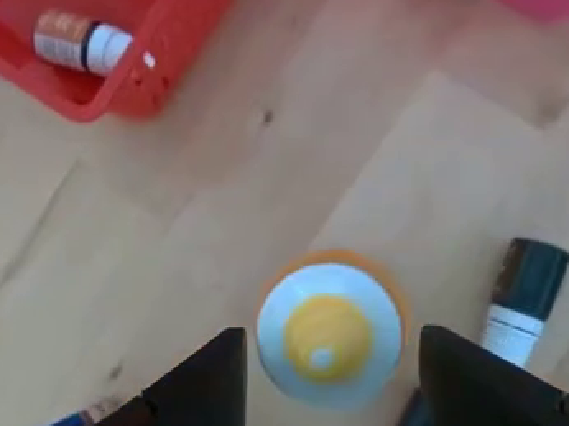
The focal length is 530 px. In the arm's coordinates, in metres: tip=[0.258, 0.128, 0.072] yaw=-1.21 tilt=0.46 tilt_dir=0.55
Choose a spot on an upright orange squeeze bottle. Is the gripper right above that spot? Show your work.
Upright orange squeeze bottle: pixel (328, 334)
Going straight down, the gripper lands at: (329, 344)
Gap right in the picture ≈ -0.001 m
Gap up in the picture ≈ 0.003 m
Picture right, in the arm's axes = (cos(yaw), sin(yaw)) = (cos(-1.21), sin(-1.21)) = (0.353, -0.936)
Picture up, in the arm's axes = (-sin(yaw), cos(yaw)) = (0.936, 0.353)
Move = gap right × picture right + gap up × picture up = -0.001 × (0.353, -0.936) + 0.003 × (0.936, 0.353) = (0.002, 0.002) m
Target = tip + move = (0.258, 0.128) + (0.002, 0.002) = (0.260, 0.130) m
Length of the move = √(0.002² + 0.002²) = 0.003 m
Lined up (within 0.02 m)? 0.003 < 0.02, so yes
